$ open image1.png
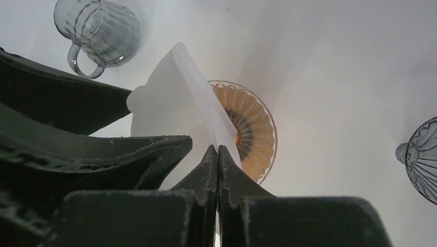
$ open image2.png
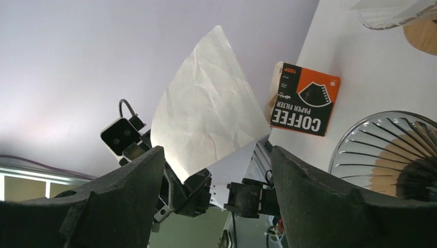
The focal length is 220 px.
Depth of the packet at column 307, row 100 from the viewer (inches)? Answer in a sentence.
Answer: The packet at column 307, row 100 lies at roughly 18.4 inches from the camera.
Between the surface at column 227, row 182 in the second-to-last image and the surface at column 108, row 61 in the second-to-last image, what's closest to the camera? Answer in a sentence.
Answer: From the camera's viewpoint, the closer of the surface at column 227, row 182 in the second-to-last image and the surface at column 108, row 61 in the second-to-last image is the surface at column 227, row 182 in the second-to-last image.
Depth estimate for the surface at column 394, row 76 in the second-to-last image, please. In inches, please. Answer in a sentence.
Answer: The photo places the surface at column 394, row 76 in the second-to-last image at a depth of 13.1 inches.
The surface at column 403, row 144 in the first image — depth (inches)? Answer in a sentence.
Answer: Relative to the camera, the surface at column 403, row 144 in the first image sits at a depth of 12.8 inches.
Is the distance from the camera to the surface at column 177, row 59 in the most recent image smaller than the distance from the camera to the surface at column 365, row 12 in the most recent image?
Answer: no
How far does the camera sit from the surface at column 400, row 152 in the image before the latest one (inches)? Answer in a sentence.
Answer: The photo places the surface at column 400, row 152 in the image before the latest one at a depth of 12.7 inches.
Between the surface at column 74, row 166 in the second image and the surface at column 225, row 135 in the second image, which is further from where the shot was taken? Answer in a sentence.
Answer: Seen from the camera, of the surface at column 225, row 135 in the second image and the surface at column 74, row 166 in the second image the further one is the surface at column 74, row 166 in the second image.
